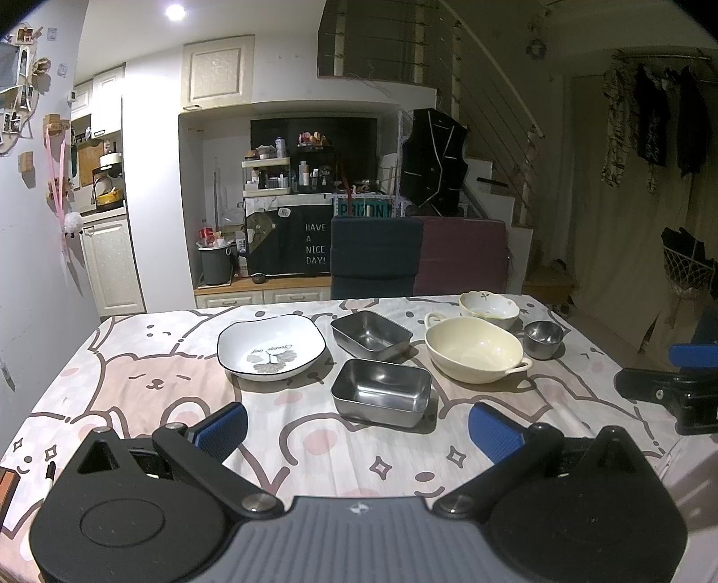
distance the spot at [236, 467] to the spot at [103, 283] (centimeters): 249.1
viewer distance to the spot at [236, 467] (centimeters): 36.0
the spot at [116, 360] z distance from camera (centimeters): 55.5
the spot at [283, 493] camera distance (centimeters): 33.2
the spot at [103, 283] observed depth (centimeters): 200.9
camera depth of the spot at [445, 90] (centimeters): 179.6
